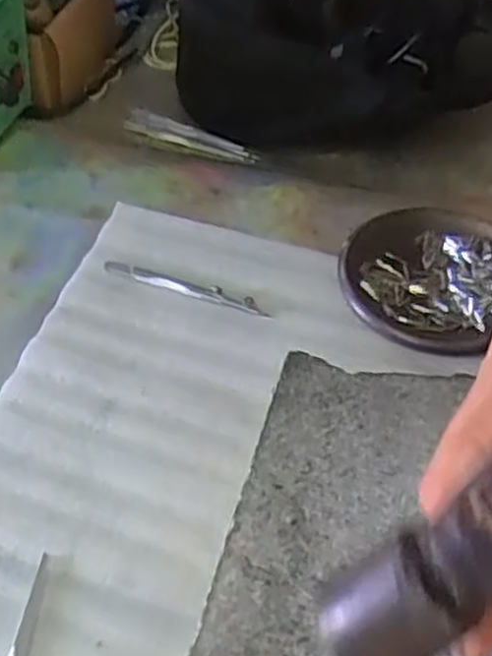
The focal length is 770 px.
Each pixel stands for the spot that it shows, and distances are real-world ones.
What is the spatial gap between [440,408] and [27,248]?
0.29 m

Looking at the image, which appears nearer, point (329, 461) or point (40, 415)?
point (329, 461)

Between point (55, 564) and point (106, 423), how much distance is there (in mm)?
82

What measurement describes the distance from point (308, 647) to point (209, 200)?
1.024 feet

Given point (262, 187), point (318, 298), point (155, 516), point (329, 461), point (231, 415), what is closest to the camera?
point (329, 461)

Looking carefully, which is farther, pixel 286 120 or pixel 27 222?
pixel 286 120

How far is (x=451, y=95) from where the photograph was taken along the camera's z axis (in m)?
0.57

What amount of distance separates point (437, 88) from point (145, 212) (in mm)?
233

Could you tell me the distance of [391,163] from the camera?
0.58 metres

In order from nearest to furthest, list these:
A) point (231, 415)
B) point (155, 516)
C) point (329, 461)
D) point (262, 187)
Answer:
1. point (329, 461)
2. point (155, 516)
3. point (231, 415)
4. point (262, 187)

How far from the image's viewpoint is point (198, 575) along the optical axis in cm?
36.5

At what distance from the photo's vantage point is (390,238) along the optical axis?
1.653ft

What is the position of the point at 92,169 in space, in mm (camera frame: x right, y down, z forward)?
(-113, -116, 551)

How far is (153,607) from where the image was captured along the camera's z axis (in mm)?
353

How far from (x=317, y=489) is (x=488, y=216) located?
265 mm

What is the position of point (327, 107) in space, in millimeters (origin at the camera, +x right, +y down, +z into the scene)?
(59, -163, 577)

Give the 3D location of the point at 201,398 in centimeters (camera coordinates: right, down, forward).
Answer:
(-2.6, 4.0, 42.8)

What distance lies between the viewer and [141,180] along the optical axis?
542 millimetres

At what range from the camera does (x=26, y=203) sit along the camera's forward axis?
529mm

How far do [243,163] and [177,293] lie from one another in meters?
0.14

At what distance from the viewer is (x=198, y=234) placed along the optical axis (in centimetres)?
50.3

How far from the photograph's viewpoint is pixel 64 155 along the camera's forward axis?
0.56 m

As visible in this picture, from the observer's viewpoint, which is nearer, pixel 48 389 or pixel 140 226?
pixel 48 389
